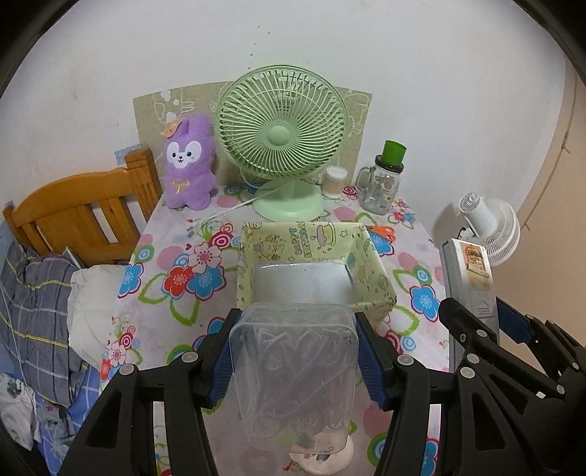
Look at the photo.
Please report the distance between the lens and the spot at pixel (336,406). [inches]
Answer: around 3.7 inches
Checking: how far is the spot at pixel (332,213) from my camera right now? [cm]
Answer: around 54.2 centimetres
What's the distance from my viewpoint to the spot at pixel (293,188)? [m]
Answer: around 0.518 metres
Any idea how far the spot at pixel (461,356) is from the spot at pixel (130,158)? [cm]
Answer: around 69.8 centimetres
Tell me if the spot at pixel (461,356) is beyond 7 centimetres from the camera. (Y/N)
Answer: Y
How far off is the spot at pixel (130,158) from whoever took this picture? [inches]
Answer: around 16.7 inches
